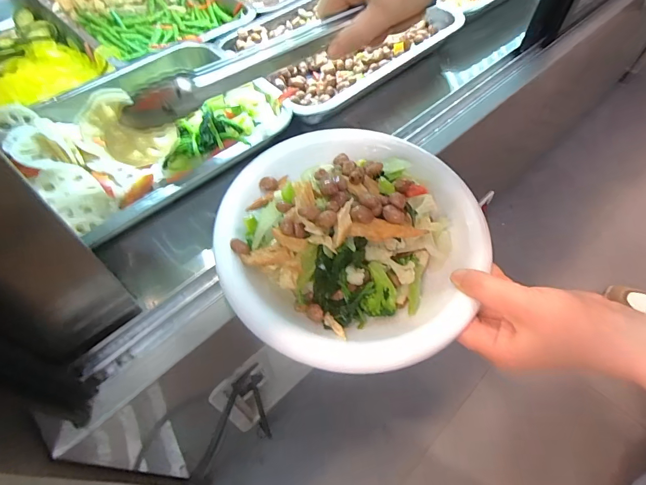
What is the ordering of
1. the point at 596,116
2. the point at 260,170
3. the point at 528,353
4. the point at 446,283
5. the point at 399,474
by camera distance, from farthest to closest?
the point at 596,116 > the point at 399,474 > the point at 260,170 > the point at 446,283 > the point at 528,353

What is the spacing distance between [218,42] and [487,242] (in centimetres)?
40.3

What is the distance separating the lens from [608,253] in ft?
2.67

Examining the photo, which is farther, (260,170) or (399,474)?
(399,474)

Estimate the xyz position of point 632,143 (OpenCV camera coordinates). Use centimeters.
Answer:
(82.4, -26.4, 102.6)

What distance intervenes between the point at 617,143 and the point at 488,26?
68.6 centimetres

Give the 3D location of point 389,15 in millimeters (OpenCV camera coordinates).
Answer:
(54, -183, 311)

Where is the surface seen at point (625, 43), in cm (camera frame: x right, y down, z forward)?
(80.2, -52.6, 102.1)

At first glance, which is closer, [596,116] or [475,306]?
[475,306]

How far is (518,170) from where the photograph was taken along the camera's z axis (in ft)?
3.07

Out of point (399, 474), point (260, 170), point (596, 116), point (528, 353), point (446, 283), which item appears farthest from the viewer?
point (596, 116)

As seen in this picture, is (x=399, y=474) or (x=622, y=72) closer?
(x=399, y=474)

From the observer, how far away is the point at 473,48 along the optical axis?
0.58 meters

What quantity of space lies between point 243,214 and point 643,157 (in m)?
1.16

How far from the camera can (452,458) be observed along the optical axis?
613 mm

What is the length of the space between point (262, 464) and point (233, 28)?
0.63 m

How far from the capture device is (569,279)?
2.640ft

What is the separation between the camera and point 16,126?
1.270 feet

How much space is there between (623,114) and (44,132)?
1312mm

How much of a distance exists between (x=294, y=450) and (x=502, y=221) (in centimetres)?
62.2

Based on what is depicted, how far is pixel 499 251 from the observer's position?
2.729 feet

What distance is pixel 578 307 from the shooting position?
0.794 ft

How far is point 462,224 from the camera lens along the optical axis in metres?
0.32
